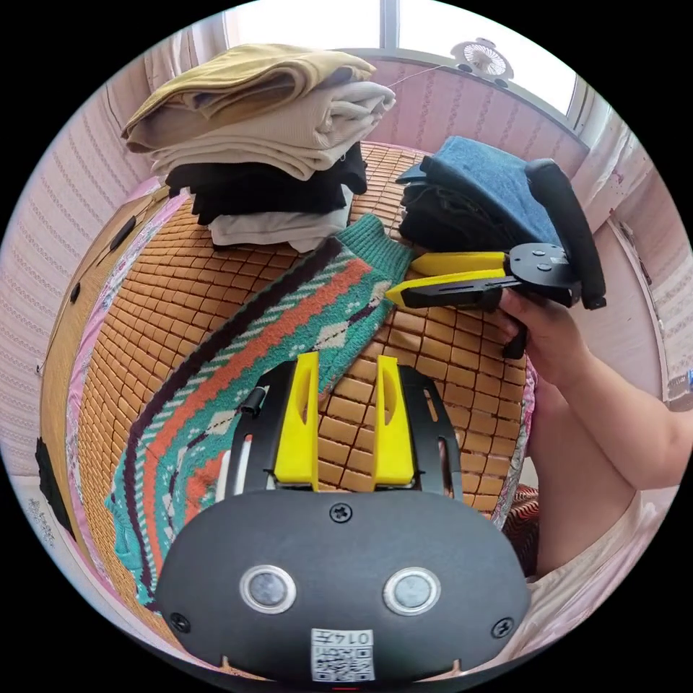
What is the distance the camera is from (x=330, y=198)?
238 mm

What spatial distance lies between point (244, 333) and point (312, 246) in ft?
0.51

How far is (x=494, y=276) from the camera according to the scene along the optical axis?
154 mm

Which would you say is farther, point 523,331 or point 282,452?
point 523,331

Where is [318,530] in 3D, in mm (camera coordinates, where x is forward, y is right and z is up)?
(41, -8, -46)

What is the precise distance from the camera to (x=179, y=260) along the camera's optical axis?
0.30 m

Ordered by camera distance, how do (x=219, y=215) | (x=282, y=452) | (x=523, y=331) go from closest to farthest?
1. (x=282, y=452)
2. (x=523, y=331)
3. (x=219, y=215)

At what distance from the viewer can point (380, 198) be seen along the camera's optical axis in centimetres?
33.1

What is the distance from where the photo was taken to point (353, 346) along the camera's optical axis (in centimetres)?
23.2

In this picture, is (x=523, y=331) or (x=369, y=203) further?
(x=369, y=203)

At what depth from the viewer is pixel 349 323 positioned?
0.782 ft

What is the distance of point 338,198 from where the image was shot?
247 millimetres

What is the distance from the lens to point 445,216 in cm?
21.8

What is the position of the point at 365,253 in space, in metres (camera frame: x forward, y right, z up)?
(0.259, 0.021, 0.135)

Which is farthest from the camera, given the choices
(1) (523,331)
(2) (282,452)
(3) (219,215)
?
(3) (219,215)

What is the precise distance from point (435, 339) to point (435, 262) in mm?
102

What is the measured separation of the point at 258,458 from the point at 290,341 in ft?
0.60

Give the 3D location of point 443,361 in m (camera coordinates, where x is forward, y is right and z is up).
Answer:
(0.238, 0.116, -0.011)

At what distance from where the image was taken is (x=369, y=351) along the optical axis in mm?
242

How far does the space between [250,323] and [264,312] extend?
23 millimetres

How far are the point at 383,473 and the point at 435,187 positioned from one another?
0.29 m

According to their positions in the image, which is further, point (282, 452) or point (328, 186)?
point (328, 186)

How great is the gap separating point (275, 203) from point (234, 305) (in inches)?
6.38
